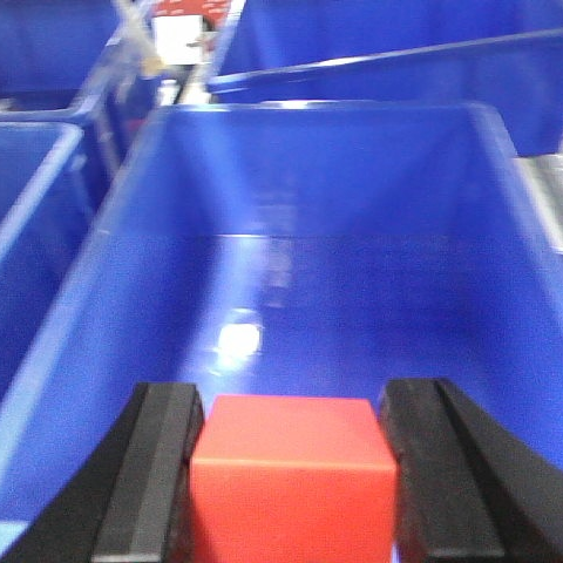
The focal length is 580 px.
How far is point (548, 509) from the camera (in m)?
0.069
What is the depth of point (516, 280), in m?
0.460
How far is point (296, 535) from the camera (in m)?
0.092
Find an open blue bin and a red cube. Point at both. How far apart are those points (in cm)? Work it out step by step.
Open blue bin: at (324, 176), depth ~ 60.4 cm
Red cube: at (294, 481), depth ~ 9.0 cm
Gap across the image ~ 12.9 cm
Depth gap = 60.4 - 9.0 = 51.4 cm
Total distance = sqrt(gap across the image**2 + depth gap**2) = sqrt(12.9**2 + 51.4**2) = 53.0 cm
